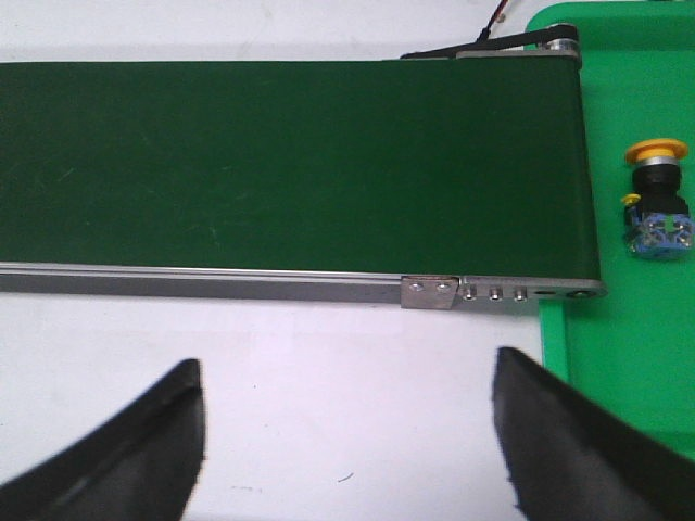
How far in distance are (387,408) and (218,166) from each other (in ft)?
0.622

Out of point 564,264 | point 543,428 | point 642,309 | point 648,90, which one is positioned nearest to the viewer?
point 543,428

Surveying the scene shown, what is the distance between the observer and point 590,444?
85 millimetres

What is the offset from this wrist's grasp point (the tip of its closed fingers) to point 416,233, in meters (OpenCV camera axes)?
(0.040, -0.040, 0.200)

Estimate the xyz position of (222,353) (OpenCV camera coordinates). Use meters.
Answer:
(-0.084, 0.072, 0.368)

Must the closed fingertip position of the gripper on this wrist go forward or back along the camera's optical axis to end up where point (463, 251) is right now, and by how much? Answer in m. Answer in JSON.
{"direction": "forward", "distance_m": 0.194}

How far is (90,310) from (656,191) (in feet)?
1.299

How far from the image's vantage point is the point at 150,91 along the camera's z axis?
36.2 centimetres

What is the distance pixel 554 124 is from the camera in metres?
0.333

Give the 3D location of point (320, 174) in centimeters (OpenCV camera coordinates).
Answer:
(-1.4, -4.6, 33.4)

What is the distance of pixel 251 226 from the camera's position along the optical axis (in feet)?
1.070

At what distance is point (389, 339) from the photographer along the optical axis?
1.193 ft

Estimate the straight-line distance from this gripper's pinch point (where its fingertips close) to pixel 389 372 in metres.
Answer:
0.246

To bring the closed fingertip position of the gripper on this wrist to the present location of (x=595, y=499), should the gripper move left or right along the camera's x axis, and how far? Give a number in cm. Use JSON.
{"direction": "right", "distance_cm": 3.6}

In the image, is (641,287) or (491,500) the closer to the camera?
(491,500)

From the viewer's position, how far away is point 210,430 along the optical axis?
0.351 metres

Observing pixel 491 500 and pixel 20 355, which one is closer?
pixel 491 500

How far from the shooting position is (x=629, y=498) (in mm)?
74

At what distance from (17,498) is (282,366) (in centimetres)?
30.0

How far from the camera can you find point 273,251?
32.0cm

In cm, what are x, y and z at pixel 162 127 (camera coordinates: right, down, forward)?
(-11.9, -7.9, 35.3)

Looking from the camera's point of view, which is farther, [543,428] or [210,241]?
[210,241]

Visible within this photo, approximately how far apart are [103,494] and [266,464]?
0.920 ft

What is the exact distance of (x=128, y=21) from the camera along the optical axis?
47.0cm

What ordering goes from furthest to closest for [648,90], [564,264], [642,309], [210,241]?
1. [648,90]
2. [642,309]
3. [210,241]
4. [564,264]

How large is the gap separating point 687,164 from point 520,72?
151 mm

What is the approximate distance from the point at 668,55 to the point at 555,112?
16.0cm
